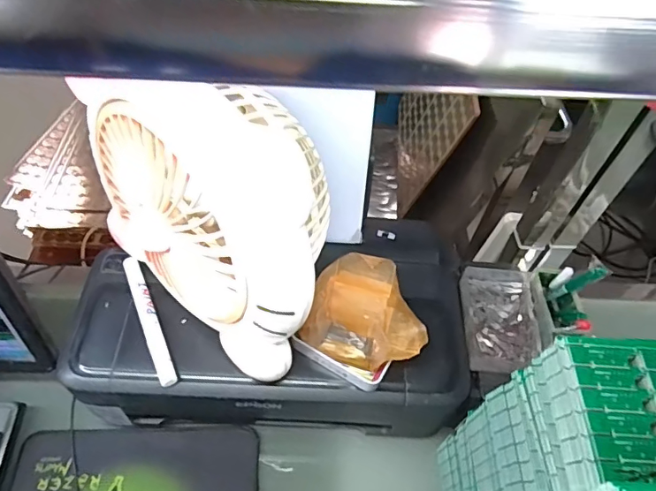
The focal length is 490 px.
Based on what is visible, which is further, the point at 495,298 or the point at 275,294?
the point at 495,298

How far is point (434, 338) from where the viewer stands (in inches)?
19.56

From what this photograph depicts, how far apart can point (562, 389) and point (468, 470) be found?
212 millimetres

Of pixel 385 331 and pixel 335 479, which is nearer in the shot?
pixel 385 331

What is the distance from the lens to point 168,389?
0.454 m

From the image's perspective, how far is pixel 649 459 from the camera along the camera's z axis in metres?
0.259

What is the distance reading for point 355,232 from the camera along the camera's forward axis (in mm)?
585

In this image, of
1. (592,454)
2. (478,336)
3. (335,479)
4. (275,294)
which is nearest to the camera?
(592,454)

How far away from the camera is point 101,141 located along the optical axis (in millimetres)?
401

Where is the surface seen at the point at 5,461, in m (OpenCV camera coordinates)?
(-0.340, 0.228, 0.517)

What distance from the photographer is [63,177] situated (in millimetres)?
1288

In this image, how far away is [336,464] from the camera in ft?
2.059

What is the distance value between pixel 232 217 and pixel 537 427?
9.86 inches

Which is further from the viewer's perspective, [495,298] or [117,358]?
[495,298]

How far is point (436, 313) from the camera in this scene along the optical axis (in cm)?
51.5

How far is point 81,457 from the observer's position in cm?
53.1

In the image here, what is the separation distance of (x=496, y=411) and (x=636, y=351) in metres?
0.135

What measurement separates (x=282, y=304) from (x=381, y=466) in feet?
1.180

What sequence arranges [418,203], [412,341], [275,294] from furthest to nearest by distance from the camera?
1. [418,203]
2. [412,341]
3. [275,294]

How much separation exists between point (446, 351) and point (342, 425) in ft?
0.477

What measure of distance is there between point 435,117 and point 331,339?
0.986 metres

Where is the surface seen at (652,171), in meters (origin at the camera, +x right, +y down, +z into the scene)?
(1.199, -0.273, 1.816)

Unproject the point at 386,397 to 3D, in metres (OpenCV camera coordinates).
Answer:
(0.056, 0.146, 0.469)
